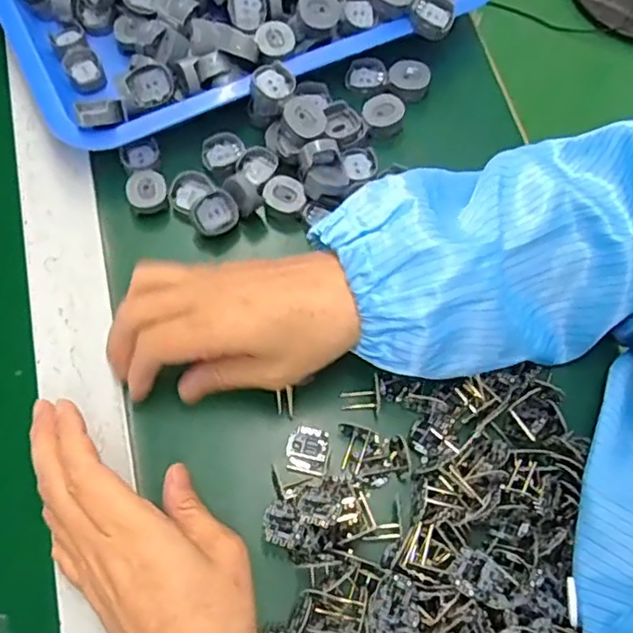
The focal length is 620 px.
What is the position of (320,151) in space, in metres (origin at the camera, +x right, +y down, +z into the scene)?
(0.002, -0.100, 0.395)

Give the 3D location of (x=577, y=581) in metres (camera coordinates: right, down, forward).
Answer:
(0.113, 0.116, 0.260)

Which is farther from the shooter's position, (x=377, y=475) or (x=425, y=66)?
(x=425, y=66)

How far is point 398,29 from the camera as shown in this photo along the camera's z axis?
44.5cm

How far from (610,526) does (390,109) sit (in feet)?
0.981

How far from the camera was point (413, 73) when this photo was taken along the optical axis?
0.448 metres

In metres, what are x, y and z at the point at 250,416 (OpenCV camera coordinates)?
(-0.039, 0.061, 0.361)

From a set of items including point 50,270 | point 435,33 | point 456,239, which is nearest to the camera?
point 456,239

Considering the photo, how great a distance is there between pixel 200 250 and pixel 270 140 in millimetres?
86

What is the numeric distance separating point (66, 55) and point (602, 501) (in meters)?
0.443

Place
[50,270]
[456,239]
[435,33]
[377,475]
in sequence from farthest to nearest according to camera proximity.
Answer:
[435,33] → [50,270] → [377,475] → [456,239]

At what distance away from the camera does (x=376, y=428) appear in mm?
354

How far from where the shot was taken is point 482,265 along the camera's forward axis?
0.984ft

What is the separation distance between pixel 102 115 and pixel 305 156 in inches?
5.07

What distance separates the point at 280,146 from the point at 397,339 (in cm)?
17.4

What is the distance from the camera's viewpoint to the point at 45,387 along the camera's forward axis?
0.358m

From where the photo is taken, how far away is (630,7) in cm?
146.9

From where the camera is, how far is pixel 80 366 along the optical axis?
1.185ft

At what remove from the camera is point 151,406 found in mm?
356

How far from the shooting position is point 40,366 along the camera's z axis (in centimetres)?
36.5

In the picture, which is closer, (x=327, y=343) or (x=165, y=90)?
(x=327, y=343)

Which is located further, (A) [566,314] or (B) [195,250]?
(B) [195,250]

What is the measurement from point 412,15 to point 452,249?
222 millimetres
